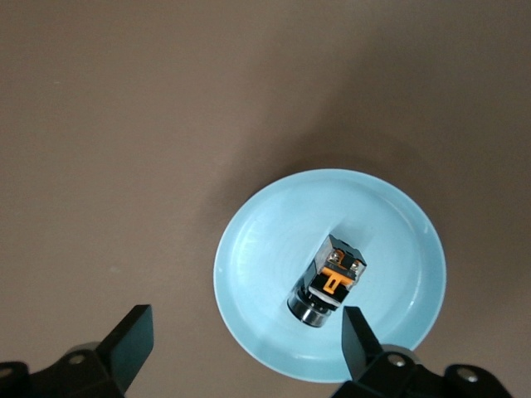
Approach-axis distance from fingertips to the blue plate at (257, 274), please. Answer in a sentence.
Counting only the direction the gripper points, the blue plate at (257, 274) is ahead of the jaw tips by 10.8 cm.

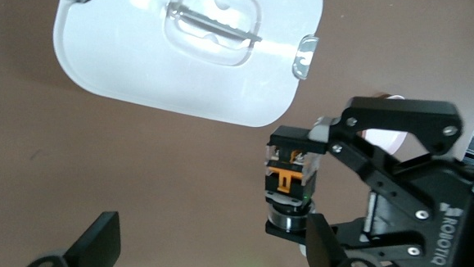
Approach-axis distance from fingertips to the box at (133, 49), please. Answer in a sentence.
Counting only the direction the gripper points, the box at (133, 49) is ahead of the jaw tips by 18.8 cm.

